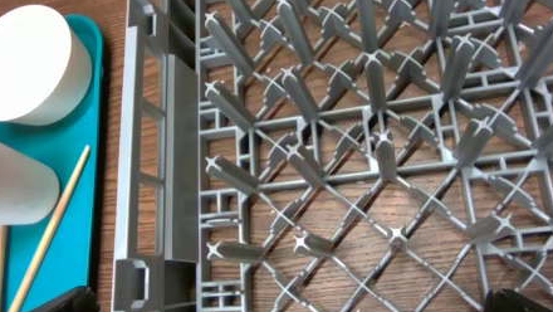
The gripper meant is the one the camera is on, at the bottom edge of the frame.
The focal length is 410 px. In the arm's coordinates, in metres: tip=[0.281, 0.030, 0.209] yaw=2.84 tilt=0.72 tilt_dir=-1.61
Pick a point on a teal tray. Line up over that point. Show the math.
Teal tray: at (53, 142)
Where the gripper would land: (359, 283)
Gap right in the picture: about -0.297 m
Gap up in the picture: about 0.130 m
Picture right, in the arm's axes = (cos(yaw), sin(yaw)) = (cos(2.84), sin(2.84)) = (-0.955, 0.297)
Picture up, in the arm's axes = (-sin(yaw), cos(yaw)) = (-0.297, -0.955)
Move = gap right * picture right + gap up * picture up = -0.297 * (-0.955, 0.297) + 0.130 * (-0.297, -0.955) = (0.245, -0.212) m
New position = tip + move = (0.281, 0.030) + (0.245, -0.212) = (0.526, -0.182) m
Distance to move = sqrt(0.245^2 + (-0.212)^2) = 0.324 m
Already lined up (within 0.02 m)? 0.324 >= 0.02, so no
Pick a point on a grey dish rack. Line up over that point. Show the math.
Grey dish rack: at (523, 105)
Where the gripper would land: (359, 283)
Gap right in the picture: about 0.124 m
Gap up in the picture: about 0.124 m
Picture right, in the arm's axes = (cos(yaw), sin(yaw)) = (cos(2.84), sin(2.84)) = (-0.955, 0.297)
Picture up, in the arm's axes = (-sin(yaw), cos(yaw)) = (-0.297, -0.955)
Move = gap right * picture right + gap up * picture up = 0.124 * (-0.955, 0.297) + 0.124 * (-0.297, -0.955) = (-0.155, -0.082) m
New position = tip + move = (0.281, 0.030) + (-0.155, -0.082) = (0.126, -0.052) m
Distance to move = sqrt((-0.155)^2 + (-0.082)^2) = 0.175 m
Already lined up (within 0.02 m)? 0.175 >= 0.02, so no
